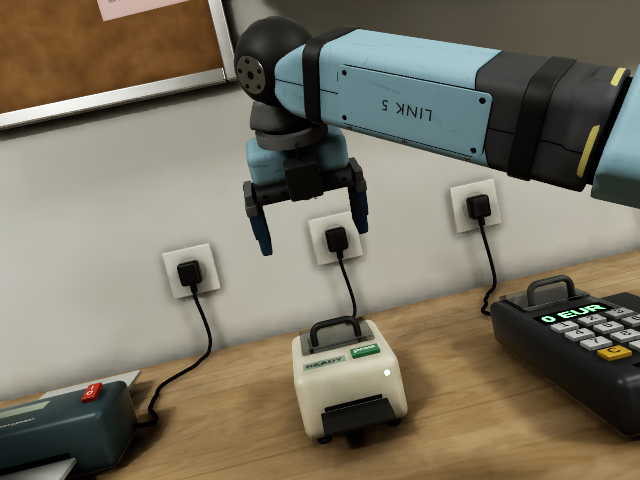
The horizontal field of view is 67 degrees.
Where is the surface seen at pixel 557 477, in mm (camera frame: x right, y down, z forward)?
(187, 187, 378)

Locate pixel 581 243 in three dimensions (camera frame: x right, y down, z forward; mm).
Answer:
(491, 7, 902)

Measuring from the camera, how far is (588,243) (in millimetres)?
903

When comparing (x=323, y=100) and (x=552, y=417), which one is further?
(x=552, y=417)

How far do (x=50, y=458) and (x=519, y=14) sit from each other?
3.140ft

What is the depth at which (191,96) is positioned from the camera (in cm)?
81.3

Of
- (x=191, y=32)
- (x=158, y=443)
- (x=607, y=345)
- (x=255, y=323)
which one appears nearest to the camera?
(x=607, y=345)

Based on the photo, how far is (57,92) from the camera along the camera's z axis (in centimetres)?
78.1

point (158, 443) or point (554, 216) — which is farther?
point (554, 216)

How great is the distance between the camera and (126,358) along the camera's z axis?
0.86 metres

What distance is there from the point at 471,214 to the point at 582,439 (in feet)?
1.60

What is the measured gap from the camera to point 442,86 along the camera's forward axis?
12.47 inches

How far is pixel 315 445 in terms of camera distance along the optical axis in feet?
1.63

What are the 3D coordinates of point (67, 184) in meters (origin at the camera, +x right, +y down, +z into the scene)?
(-0.428, -0.094, 0.814)

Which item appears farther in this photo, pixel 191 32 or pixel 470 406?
pixel 191 32

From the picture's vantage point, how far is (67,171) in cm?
81.2

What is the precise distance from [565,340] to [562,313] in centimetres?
7.4

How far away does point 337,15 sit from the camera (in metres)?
0.81

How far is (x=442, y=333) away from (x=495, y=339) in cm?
8.3

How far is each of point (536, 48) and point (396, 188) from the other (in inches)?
13.69

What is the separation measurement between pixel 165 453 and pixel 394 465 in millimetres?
270

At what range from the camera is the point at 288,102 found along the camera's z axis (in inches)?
15.92

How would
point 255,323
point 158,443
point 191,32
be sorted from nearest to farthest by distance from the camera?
point 158,443 → point 191,32 → point 255,323
